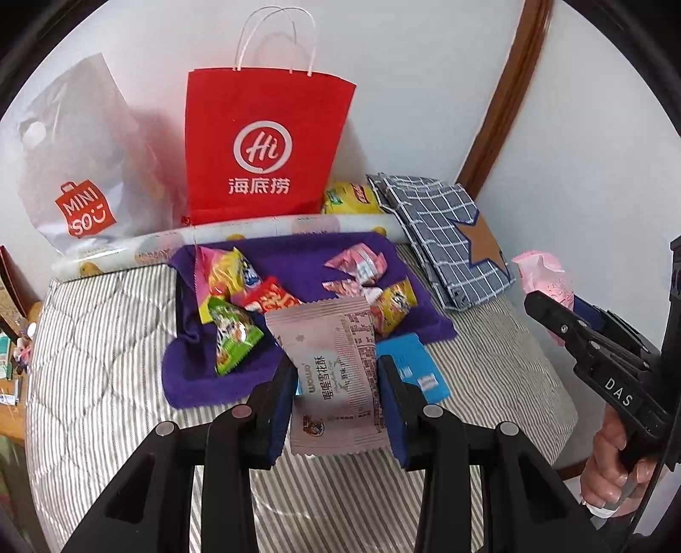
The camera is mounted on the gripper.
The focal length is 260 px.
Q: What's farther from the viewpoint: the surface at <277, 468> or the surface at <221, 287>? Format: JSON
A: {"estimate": "surface at <221, 287>"}
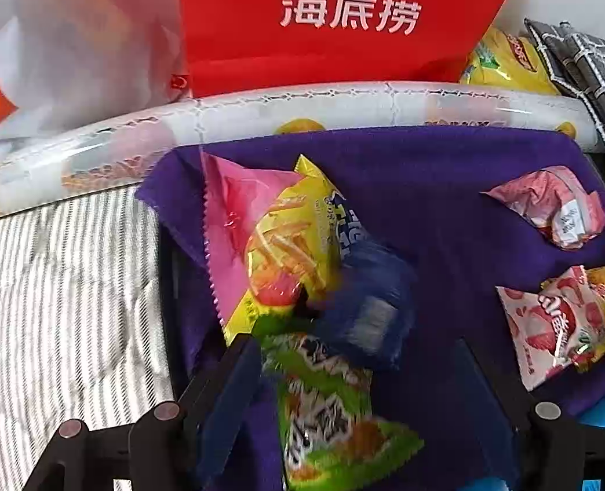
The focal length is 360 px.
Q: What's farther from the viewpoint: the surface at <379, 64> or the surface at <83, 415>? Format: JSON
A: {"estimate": "surface at <379, 64>"}
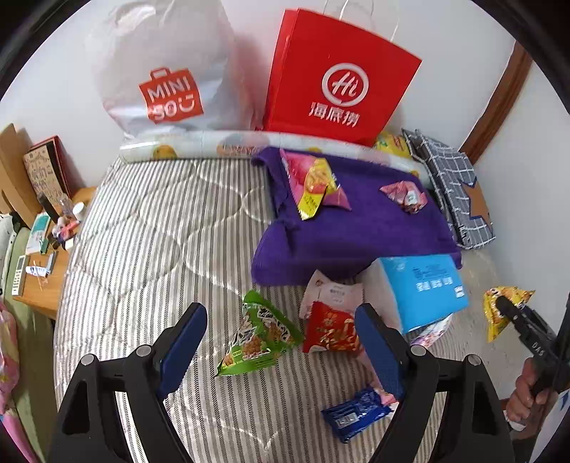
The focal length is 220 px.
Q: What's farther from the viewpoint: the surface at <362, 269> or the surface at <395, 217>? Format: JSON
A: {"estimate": "surface at <395, 217>"}
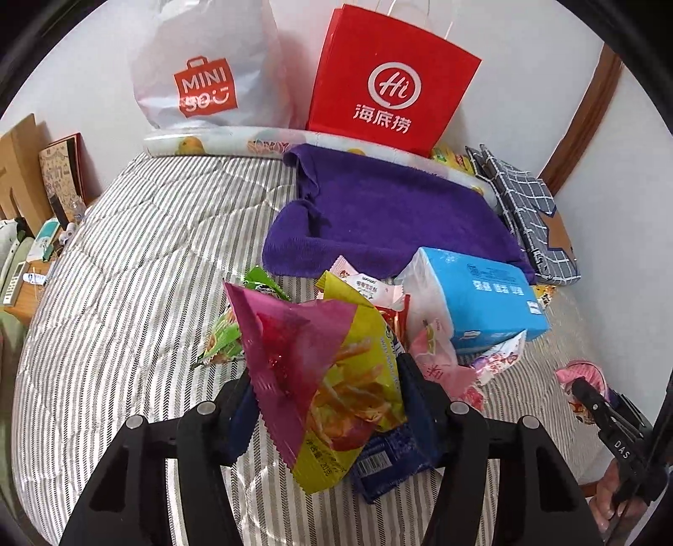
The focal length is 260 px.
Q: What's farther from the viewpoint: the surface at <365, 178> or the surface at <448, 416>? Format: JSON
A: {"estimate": "surface at <365, 178>"}
